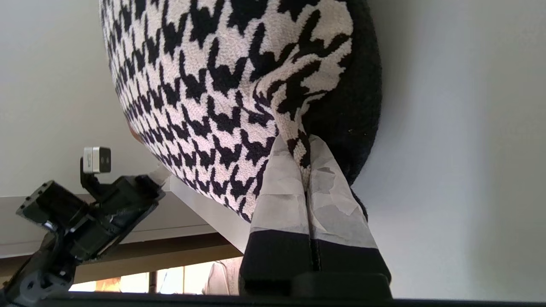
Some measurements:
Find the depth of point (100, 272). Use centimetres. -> 70.1
